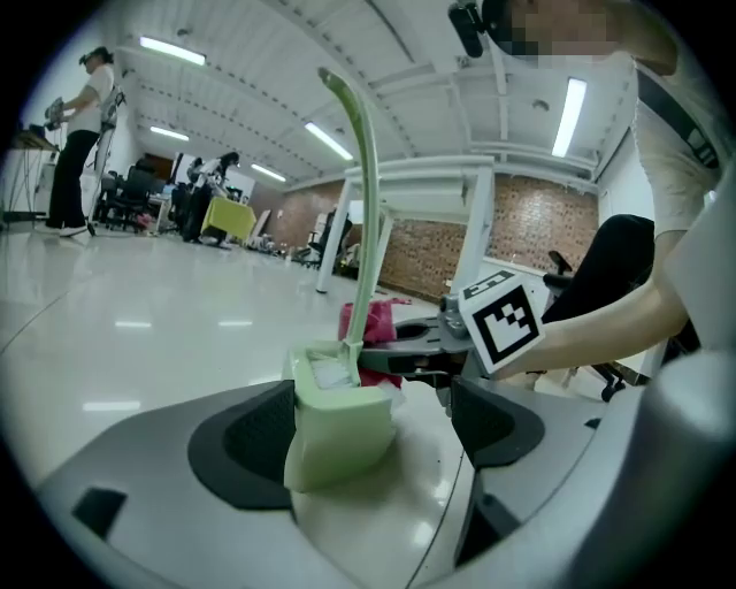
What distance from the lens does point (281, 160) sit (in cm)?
404.0

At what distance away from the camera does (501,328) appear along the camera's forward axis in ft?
0.386

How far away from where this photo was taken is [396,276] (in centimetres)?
312.8

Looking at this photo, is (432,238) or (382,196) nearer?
(382,196)

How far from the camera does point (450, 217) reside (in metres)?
1.056

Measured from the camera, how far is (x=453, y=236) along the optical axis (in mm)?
2616

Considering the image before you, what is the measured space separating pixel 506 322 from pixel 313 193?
5.732 m

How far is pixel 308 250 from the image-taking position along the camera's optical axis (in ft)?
12.567

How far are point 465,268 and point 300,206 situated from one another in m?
5.718

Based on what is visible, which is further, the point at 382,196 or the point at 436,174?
the point at 382,196

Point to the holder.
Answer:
(339, 420)

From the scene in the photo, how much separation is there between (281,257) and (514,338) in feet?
13.820

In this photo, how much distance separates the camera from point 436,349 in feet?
0.511

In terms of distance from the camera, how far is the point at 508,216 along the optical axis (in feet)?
7.001

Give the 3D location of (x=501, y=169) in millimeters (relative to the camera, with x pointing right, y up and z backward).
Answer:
(2091, 2074, -2103)

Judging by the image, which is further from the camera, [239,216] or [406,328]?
[239,216]

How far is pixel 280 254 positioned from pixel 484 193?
415.0 cm

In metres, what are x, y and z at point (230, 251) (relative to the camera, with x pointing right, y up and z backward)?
(-2.172, 0.670, -2.150)
